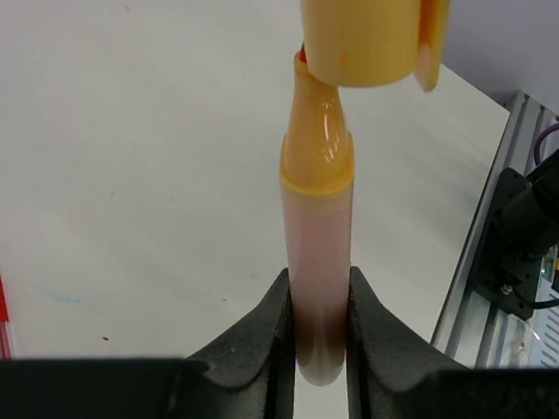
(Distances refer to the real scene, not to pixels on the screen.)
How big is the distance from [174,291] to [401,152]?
29.6 centimetres

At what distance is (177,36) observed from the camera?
0.494m

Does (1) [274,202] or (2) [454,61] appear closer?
(1) [274,202]

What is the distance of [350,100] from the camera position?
53.2cm

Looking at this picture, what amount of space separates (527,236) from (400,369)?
1.441ft

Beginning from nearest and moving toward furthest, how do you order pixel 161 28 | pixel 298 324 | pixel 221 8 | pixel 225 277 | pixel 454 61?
pixel 298 324, pixel 225 277, pixel 161 28, pixel 221 8, pixel 454 61

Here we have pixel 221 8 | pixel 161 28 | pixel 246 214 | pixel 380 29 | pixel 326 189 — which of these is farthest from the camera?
pixel 221 8

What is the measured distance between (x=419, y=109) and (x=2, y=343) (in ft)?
1.585

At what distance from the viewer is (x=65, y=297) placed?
1.034 ft

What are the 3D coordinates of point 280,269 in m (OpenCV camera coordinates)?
(0.001, 0.048, 0.378)

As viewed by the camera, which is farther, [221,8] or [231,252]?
[221,8]

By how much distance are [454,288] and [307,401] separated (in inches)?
7.30

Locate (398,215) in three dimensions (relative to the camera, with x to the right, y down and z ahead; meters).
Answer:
(0.118, 0.006, 0.455)

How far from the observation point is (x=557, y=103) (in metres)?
0.673

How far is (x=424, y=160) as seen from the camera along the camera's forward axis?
20.33 inches

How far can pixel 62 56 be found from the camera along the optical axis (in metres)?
0.429

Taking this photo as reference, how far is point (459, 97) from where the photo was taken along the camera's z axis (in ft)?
2.030

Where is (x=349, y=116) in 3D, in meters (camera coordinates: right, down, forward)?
(0.078, -0.103, 0.515)

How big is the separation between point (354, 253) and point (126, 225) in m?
0.189

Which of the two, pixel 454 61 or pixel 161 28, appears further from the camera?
pixel 454 61

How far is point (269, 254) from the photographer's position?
38.2 centimetres

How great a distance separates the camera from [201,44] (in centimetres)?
49.9

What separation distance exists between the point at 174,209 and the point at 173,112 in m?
0.104
